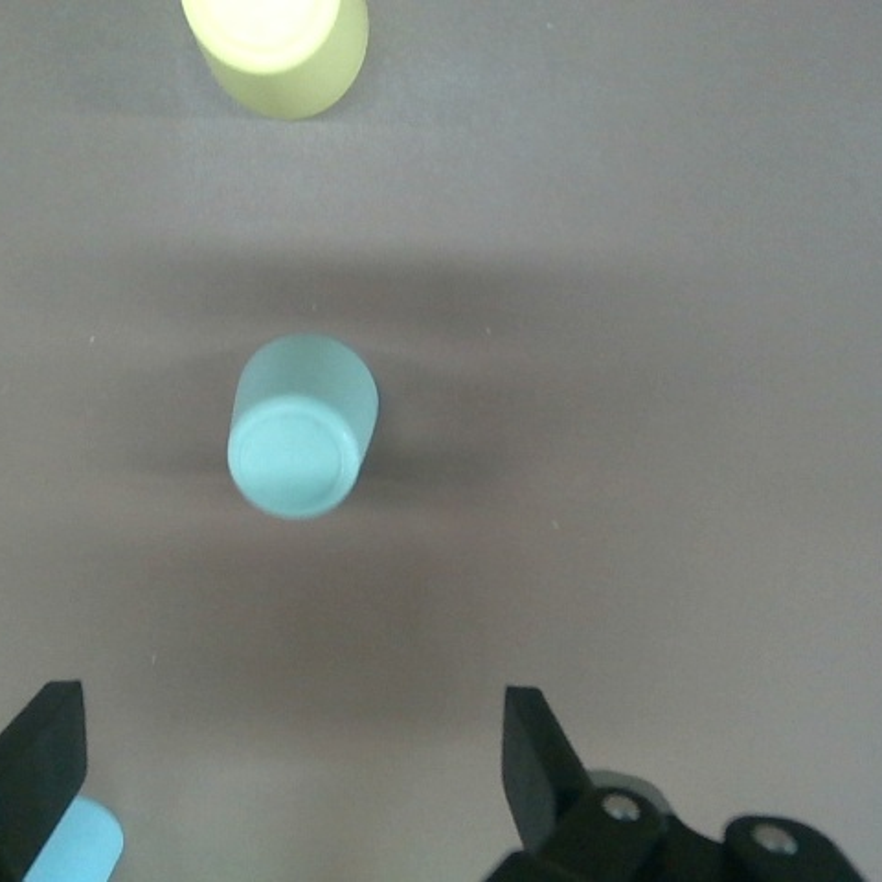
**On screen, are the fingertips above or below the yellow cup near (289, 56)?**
below

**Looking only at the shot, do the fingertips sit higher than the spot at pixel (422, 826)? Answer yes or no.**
yes

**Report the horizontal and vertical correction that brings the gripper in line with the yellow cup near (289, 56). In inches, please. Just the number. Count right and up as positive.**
[-0.4, 7.3]

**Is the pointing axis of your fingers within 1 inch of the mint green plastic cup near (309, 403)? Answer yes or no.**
no

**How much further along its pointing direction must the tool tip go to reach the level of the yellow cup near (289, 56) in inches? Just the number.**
4.2

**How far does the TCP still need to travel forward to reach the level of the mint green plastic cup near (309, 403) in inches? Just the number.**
5.6

